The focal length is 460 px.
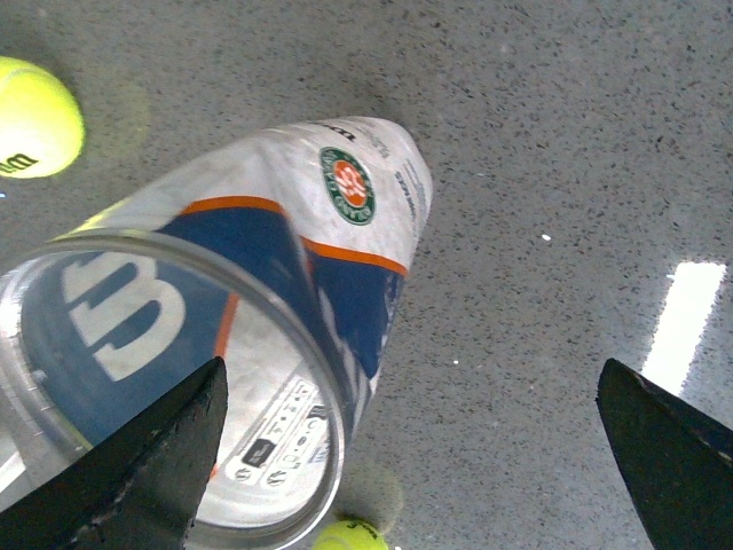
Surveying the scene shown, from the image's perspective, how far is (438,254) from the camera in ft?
0.898

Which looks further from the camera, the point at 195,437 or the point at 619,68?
the point at 619,68

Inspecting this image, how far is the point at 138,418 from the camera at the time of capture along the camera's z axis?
0.078 metres

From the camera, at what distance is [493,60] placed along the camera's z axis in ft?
0.763

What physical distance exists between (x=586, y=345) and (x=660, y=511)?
0.720 ft

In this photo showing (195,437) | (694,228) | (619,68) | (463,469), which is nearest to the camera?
(195,437)

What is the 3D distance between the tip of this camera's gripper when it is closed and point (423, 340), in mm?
200

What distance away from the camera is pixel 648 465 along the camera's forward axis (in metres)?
0.084

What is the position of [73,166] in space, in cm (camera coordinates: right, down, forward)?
(-19.8, -7.8, 30.7)

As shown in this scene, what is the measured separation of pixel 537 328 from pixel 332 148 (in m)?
0.194

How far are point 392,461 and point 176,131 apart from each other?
0.908ft

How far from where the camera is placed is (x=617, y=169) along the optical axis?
0.241 meters

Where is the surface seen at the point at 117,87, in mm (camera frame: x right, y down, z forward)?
(-151, -118, 275)

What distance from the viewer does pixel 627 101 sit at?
228mm

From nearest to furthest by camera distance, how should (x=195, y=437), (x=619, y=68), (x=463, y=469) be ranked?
(x=195, y=437) < (x=619, y=68) < (x=463, y=469)

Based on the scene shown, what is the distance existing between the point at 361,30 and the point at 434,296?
0.508ft

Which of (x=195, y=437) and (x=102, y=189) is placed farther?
(x=102, y=189)

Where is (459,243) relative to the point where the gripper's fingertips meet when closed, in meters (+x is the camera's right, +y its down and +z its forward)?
(0.046, -0.044, 0.167)

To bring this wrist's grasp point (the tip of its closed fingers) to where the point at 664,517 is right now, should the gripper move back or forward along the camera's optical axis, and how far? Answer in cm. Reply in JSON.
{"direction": "back", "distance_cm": 2.1}

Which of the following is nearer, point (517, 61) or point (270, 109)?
point (517, 61)

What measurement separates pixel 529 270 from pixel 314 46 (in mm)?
176

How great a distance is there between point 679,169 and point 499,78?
0.104m

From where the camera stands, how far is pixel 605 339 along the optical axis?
280 millimetres

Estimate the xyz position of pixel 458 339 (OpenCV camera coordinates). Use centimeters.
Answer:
(6.0, 3.7, 29.5)

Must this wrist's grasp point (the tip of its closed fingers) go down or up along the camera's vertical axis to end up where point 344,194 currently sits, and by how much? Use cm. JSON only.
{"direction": "up", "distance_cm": 4.8}

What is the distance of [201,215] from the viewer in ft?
0.315

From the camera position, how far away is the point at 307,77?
254mm
